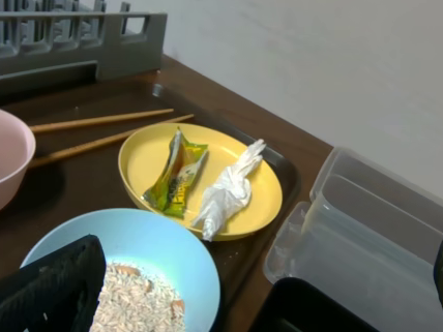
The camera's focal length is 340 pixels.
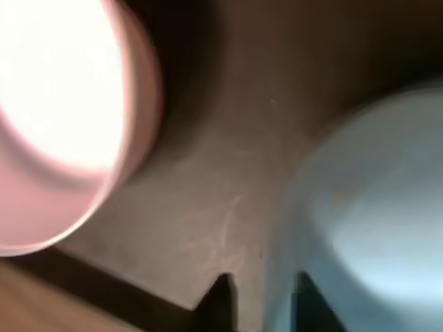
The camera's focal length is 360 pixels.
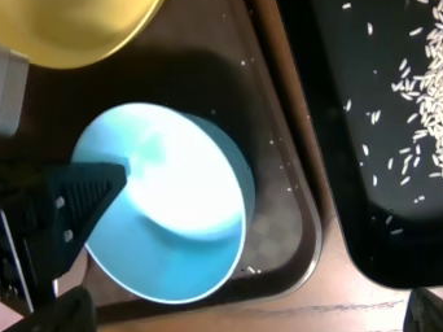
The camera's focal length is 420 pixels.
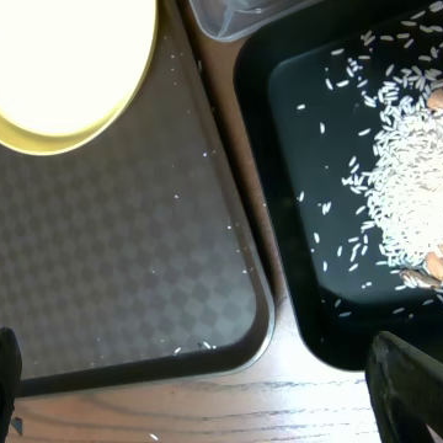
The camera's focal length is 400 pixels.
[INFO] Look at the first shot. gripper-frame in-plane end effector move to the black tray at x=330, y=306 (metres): right by 0.051; down by 0.155
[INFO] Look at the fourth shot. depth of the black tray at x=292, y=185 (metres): 0.245
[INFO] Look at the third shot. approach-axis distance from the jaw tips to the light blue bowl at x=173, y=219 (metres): 0.172
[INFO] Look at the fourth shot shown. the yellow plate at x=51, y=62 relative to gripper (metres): left by 0.105; up by 0.055; forward by 0.248
